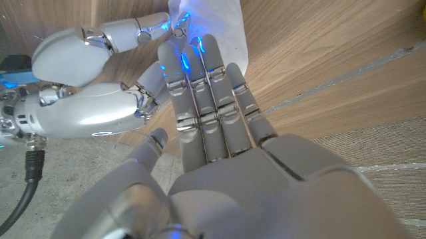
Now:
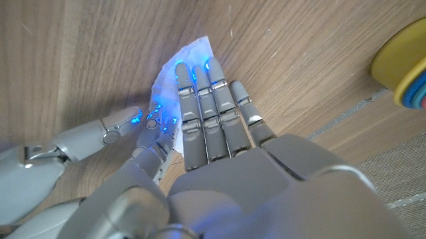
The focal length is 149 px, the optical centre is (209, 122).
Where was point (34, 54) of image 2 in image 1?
out of view
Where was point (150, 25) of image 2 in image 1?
out of view
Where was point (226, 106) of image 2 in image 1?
moved
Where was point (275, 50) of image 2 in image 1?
out of view
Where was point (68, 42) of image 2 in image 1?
out of view
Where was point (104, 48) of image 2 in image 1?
out of view
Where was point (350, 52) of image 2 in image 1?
out of view
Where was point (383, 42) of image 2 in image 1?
out of view
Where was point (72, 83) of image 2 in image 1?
out of view
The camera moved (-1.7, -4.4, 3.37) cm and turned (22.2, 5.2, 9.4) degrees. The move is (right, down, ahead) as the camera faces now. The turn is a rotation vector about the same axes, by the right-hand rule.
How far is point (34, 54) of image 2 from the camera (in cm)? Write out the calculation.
Same point in image 1: out of view, so can't triangulate
Estimated depth: about 11.5 cm
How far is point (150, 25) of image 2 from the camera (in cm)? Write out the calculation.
Same point in image 1: out of view, so can't triangulate
Estimated depth: about 11.2 cm
